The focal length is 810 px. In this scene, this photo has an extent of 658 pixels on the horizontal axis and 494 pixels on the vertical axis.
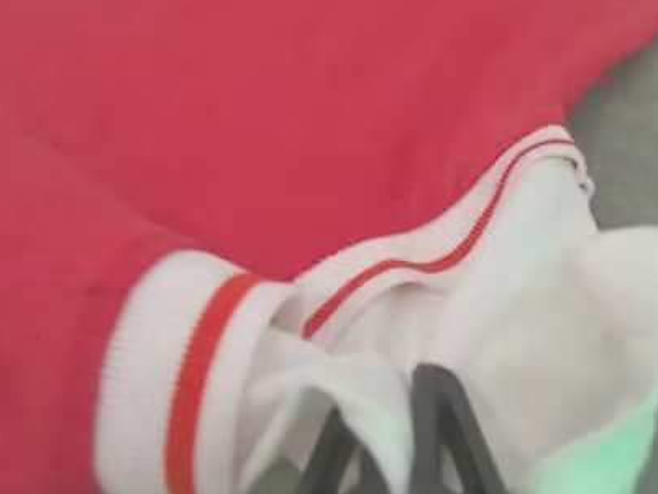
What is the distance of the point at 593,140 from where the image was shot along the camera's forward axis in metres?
0.258

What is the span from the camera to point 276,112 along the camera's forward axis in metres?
0.239

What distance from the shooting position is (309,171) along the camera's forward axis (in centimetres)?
22.4

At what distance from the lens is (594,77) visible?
261mm

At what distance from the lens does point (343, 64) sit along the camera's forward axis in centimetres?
24.9

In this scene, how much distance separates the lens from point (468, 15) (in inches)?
10.25

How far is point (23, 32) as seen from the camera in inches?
10.12

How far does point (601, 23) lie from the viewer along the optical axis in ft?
0.887
